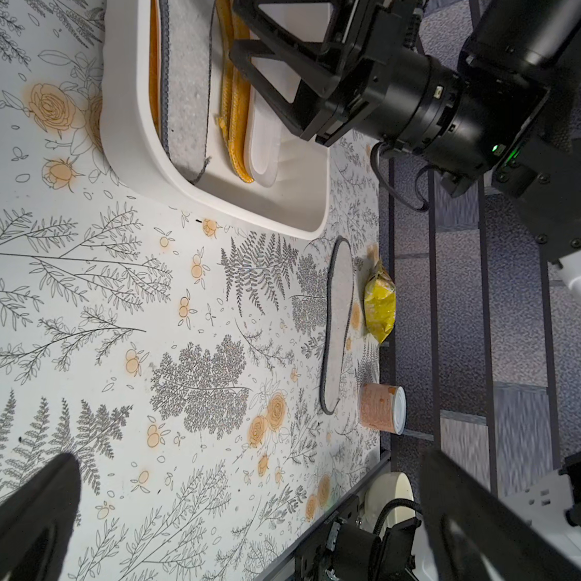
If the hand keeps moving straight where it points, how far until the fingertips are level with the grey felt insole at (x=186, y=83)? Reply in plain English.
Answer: 28.3 cm more.
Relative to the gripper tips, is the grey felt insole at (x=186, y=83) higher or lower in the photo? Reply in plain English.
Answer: The grey felt insole at (x=186, y=83) is higher in the photo.
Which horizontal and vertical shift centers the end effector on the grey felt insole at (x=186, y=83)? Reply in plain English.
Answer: Correction is 5.1 cm left and 8.5 cm up.
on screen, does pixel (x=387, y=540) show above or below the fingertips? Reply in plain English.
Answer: In the photo, pixel (x=387, y=540) is below the fingertips.
